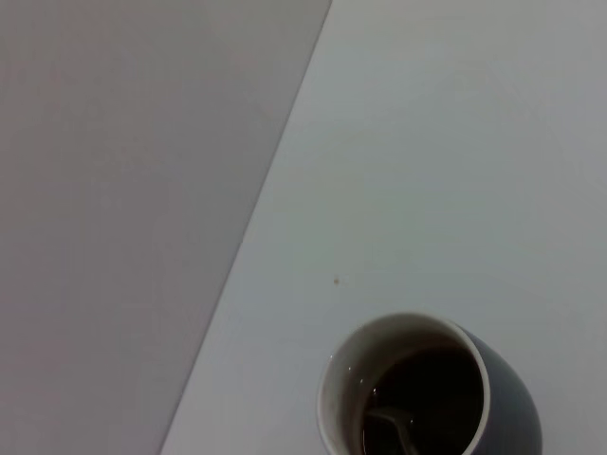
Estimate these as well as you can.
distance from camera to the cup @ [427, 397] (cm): 31.4
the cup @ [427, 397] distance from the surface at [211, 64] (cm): 29.4
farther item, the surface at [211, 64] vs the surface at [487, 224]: surface at [211, 64]
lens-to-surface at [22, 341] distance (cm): 32.9
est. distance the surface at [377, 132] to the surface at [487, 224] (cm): 13.2
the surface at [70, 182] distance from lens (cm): 35.3
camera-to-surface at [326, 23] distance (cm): 57.4
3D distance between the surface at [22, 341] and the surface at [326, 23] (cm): 40.7
